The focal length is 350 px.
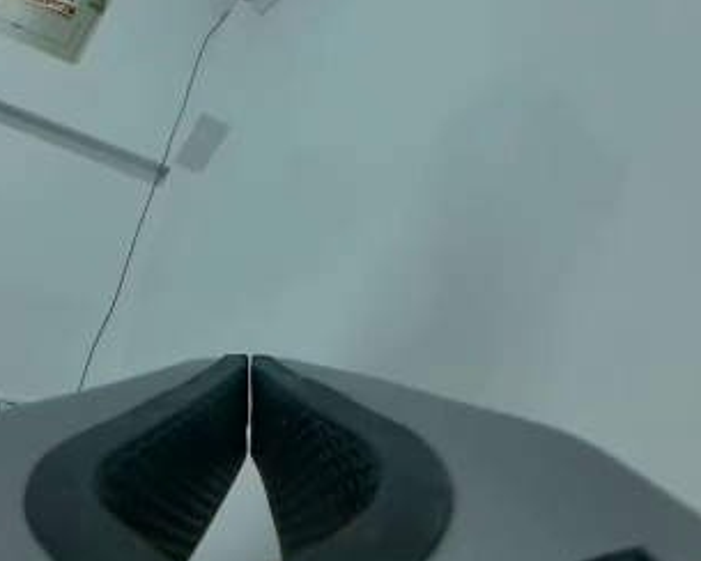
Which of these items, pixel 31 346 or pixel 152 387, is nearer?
pixel 152 387

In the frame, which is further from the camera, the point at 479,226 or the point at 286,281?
the point at 286,281

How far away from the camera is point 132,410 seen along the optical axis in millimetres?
69

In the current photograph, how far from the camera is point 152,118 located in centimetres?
84.0

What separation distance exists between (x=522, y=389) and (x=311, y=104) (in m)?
0.630

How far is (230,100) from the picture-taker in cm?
93.2

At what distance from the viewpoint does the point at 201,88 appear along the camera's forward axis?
35.15 inches

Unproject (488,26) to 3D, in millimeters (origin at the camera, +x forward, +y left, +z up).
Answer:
(433, -228, 354)

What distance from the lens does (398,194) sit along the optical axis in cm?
51.5

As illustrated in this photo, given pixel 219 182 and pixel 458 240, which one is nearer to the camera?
pixel 458 240

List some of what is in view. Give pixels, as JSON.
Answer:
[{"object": "thin cord", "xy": [148, 203]}]

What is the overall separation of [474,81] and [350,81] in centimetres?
26.5

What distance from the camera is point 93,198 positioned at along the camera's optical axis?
2.549 ft

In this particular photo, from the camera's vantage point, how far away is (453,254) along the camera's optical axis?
452 millimetres

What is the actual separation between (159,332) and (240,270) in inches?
14.75

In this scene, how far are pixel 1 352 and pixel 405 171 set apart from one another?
3.450 ft

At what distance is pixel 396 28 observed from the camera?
54.8cm

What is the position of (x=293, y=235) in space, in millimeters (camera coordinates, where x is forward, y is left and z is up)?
(650, 106, 82)
